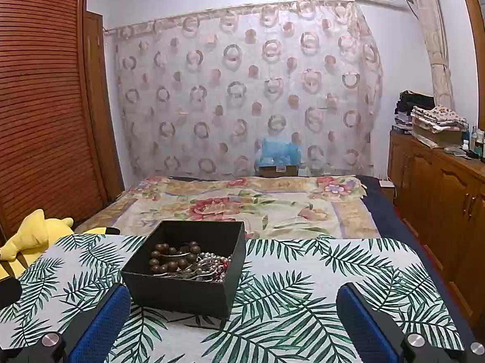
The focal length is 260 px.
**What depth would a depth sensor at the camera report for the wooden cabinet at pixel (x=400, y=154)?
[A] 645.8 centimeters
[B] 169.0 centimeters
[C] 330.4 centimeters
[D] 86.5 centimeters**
[B]

